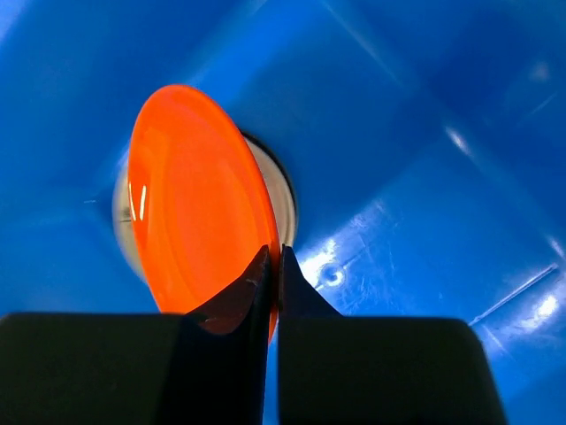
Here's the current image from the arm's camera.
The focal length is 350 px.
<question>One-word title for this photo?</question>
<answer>Gripping</answer>
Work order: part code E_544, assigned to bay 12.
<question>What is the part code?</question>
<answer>The part code is E_544.</answer>
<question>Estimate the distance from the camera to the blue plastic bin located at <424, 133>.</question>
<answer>10.6 in</answer>
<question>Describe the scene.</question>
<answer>A dark gripper is at the edge of an orange, plate-like object above a shiny blue surface. A round, pale object with a dark edge is partly hidden behind it. The blue surface has scuffs and bright reflections.</answer>
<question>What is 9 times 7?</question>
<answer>9 times 7 is 63.</answer>
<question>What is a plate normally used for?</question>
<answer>A plate is normally used for serving and eating food.</answer>
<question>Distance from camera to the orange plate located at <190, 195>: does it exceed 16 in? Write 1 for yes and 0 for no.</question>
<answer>0</answer>
